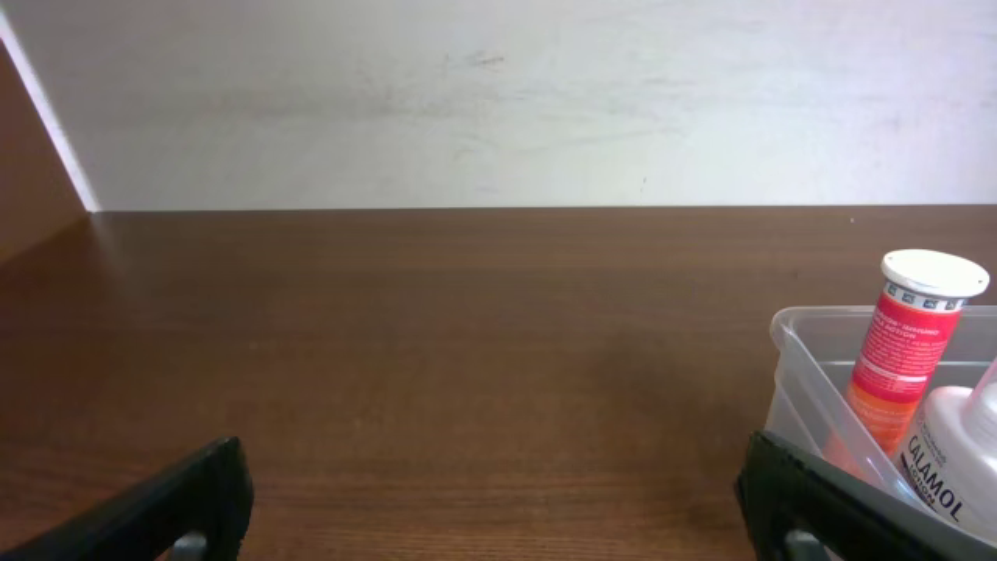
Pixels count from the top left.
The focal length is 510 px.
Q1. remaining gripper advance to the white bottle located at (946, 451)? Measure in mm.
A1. 73 mm.

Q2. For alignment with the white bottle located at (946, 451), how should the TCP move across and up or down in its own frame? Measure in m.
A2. Right 0.172 m and down 0.070 m.

